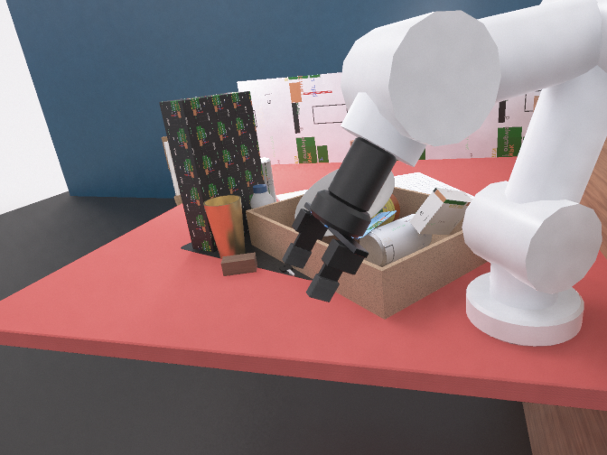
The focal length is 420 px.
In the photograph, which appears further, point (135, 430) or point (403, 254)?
point (135, 430)

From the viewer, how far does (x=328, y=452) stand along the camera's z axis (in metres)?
1.371

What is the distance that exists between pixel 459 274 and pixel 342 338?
23.3 cm

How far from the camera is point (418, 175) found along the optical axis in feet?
3.934

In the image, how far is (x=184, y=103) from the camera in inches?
30.76

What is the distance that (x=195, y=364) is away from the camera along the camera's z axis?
0.580 metres

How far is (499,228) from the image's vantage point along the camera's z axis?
18.61 inches

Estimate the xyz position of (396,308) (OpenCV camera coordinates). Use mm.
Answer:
(130, 114, 581)

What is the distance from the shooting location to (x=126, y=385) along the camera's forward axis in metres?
1.846

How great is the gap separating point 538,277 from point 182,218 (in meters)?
0.888

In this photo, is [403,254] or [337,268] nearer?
[337,268]

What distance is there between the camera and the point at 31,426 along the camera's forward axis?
5.564 ft

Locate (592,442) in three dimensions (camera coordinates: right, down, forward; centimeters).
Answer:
(51.4, 38.4, 70.6)

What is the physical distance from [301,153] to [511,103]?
750 millimetres

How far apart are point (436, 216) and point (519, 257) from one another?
0.232 metres

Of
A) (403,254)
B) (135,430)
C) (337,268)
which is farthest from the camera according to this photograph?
(135,430)

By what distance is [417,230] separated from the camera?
0.685m

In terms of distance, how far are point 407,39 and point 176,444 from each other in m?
1.573

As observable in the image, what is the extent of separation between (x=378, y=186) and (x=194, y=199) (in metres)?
0.534

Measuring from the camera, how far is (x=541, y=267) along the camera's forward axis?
0.442 m

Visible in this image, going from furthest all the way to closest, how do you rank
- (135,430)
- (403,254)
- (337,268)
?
(135,430)
(403,254)
(337,268)

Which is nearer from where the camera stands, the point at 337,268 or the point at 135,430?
the point at 337,268

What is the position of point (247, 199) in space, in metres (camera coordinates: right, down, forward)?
(-0.124, -0.063, 0.949)
